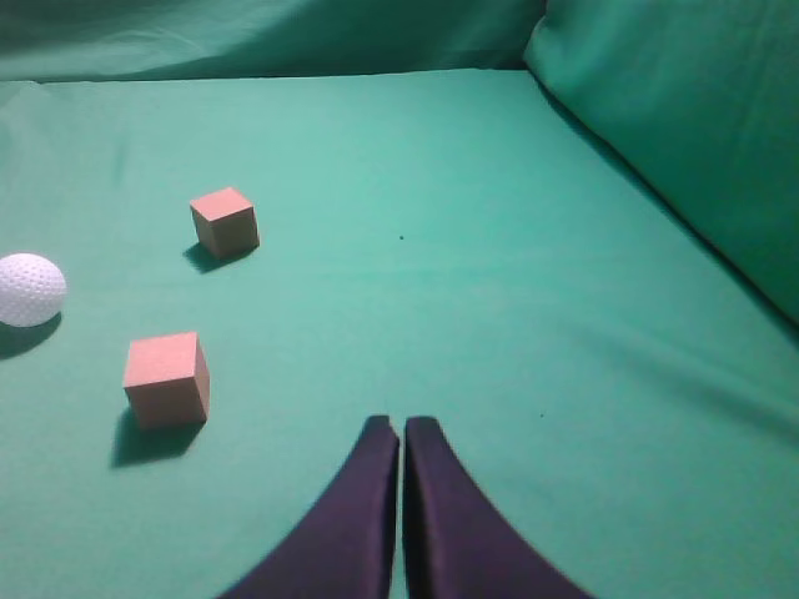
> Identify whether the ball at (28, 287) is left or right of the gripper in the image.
left
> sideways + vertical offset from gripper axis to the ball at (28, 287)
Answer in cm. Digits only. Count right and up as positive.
[-18.7, -6.4]
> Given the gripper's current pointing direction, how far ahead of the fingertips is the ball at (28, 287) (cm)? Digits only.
19.4
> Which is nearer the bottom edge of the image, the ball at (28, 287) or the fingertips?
the fingertips
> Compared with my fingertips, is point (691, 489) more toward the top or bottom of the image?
bottom
